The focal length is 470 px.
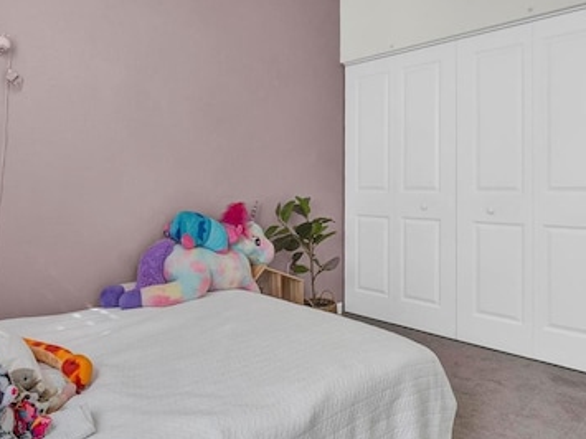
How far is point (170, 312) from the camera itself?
210 cm

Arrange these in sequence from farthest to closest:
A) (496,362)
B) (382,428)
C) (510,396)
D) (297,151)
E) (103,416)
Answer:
(297,151) > (496,362) > (510,396) > (382,428) > (103,416)

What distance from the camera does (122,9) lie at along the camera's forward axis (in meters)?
2.39

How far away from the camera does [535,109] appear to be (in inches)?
108

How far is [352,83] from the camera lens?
366 cm

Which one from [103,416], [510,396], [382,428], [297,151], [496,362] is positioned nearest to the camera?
[103,416]

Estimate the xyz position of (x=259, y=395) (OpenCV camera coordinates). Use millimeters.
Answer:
(-91, 466, 1296)

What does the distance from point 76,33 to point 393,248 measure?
2.46 m

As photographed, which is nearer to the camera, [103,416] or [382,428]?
[103,416]

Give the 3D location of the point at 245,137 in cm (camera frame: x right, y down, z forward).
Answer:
(-31, -53, 302)

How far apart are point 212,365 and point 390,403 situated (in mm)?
561

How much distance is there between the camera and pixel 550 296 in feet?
9.07

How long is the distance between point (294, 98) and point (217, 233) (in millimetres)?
1303

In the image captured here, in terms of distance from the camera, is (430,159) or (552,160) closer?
(552,160)

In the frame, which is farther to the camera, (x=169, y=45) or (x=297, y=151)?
(x=297, y=151)

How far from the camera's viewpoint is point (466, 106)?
3025 mm

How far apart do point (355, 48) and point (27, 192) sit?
251cm

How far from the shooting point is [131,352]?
1.67 meters

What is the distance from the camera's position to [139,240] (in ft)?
8.33

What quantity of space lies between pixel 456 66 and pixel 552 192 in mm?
982

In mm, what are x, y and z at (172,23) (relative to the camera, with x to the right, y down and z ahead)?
(-688, -1117, 2593)

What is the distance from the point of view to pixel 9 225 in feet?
6.85

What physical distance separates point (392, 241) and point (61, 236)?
7.30 feet
